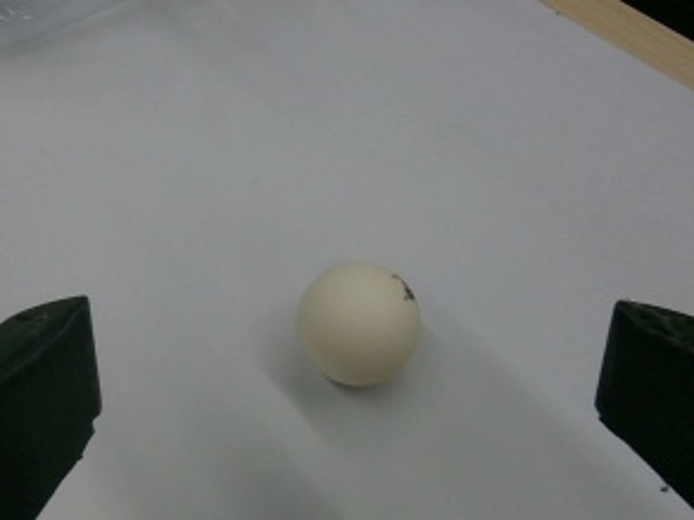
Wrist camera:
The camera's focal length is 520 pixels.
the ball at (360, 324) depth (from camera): 15.4 centimetres
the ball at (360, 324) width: 3.8 centimetres
